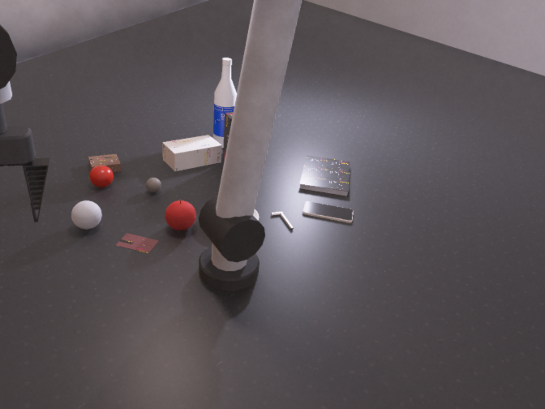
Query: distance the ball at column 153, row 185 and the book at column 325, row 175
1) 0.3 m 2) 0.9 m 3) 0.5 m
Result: 3)
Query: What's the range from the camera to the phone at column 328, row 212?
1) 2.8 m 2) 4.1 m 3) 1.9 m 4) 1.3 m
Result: 4)
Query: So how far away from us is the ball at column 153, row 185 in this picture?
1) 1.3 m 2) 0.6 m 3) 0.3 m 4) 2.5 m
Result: 1)
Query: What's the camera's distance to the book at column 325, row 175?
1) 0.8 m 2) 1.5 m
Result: 2)
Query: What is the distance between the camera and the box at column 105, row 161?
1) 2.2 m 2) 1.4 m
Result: 2)
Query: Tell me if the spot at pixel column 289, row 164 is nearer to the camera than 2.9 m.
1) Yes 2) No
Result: 1)
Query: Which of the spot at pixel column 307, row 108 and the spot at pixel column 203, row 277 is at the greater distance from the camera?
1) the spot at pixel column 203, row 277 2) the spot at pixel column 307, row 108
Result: 2)
